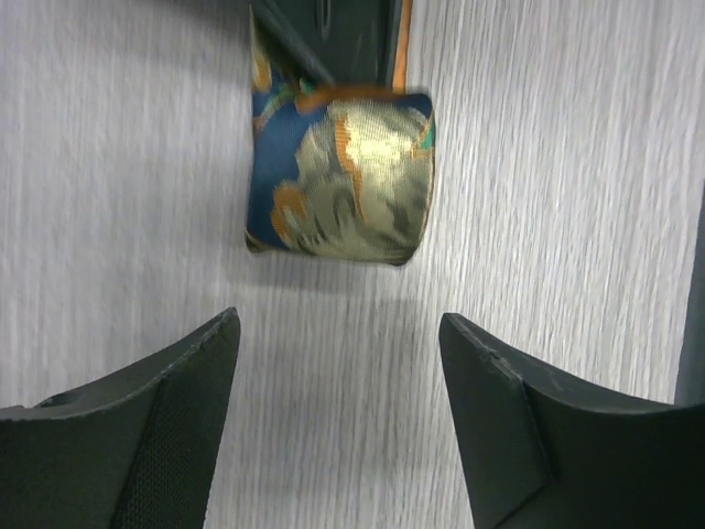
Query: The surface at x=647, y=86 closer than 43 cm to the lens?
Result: Yes.
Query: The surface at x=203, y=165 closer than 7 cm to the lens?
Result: No.
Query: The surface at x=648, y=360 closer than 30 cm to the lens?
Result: Yes.
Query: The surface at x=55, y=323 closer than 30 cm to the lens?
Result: Yes.
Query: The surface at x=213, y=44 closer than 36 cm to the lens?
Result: Yes.
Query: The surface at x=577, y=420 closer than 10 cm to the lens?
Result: Yes.
